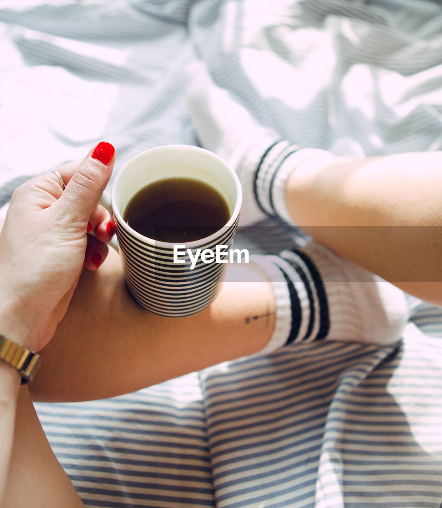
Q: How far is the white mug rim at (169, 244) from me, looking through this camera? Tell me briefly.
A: Approximately 30.4 cm.
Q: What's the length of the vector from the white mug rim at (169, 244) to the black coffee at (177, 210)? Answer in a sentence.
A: It's about 6.6 cm.
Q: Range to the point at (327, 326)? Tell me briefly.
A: Close to 50.7 cm.
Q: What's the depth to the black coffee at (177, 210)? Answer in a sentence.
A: I'd say 36.5 cm.
